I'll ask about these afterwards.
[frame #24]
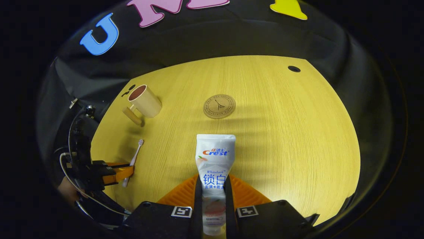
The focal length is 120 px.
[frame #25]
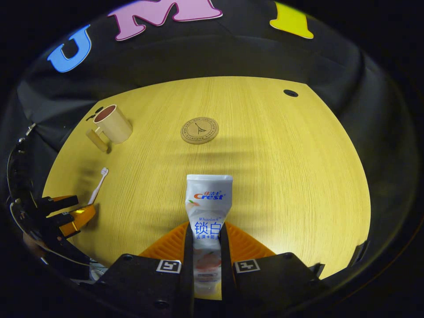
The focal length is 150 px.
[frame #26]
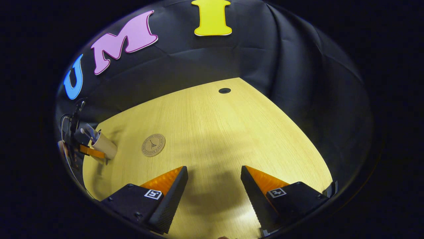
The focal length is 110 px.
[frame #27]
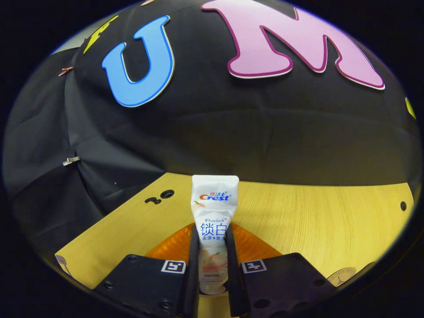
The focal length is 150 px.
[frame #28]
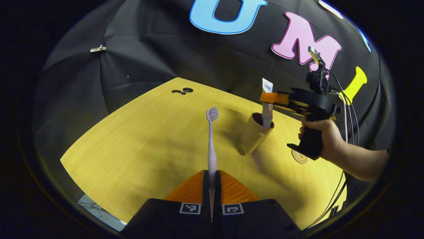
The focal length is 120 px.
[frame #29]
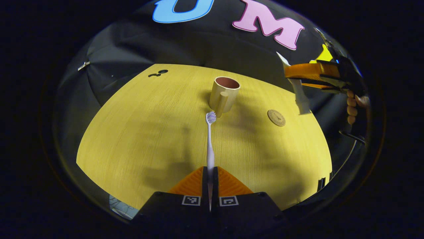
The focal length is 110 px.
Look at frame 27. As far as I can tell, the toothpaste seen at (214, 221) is 11.8 cm from the camera.
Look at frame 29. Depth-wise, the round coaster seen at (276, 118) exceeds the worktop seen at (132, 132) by 13.9 cm.
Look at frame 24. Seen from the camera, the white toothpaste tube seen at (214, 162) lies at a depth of 12.9 cm.
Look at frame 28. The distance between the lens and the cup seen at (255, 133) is 27.9 cm.
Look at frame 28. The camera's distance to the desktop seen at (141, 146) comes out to 24.8 cm.
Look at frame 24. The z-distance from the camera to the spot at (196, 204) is 7.4 cm.
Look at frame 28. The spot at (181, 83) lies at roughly 60.2 cm from the camera.
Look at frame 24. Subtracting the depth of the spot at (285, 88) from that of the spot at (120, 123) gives 8.0 cm.
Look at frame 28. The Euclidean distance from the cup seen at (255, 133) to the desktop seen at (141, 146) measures 27.5 cm.
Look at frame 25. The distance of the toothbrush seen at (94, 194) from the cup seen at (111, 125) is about 20.6 cm.
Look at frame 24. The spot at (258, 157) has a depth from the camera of 23.3 cm.
